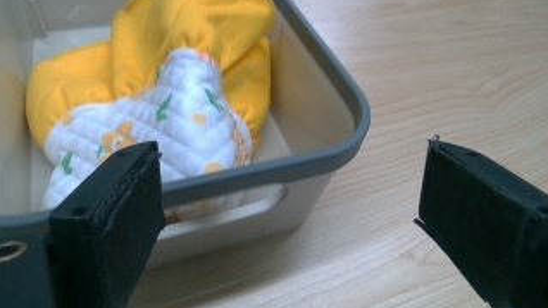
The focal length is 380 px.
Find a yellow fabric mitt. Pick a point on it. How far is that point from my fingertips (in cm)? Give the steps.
Where the fingertips would meet: at (285, 167), depth: about 11.4 cm
Yellow fabric mitt: at (168, 85), depth: about 19.8 cm
Ahead = object depth - fingertip depth = 19.8 - 11.4 = 8.4 cm
Right of the fingertips: about -5.5 cm
Down from the fingertips: about -3.8 cm
Distance = sqrt(ahead^2 + right^2 + down^2) = sqrt(8.4^2 + (-5.5)^2 + (-3.8)^2) = 10.7 cm
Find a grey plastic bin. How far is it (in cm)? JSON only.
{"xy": [38, 2], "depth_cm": 31.3}
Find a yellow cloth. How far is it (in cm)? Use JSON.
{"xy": [200, 9], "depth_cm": 21.1}
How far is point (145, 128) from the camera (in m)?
0.197
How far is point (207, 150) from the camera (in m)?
0.176
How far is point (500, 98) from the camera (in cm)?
36.1
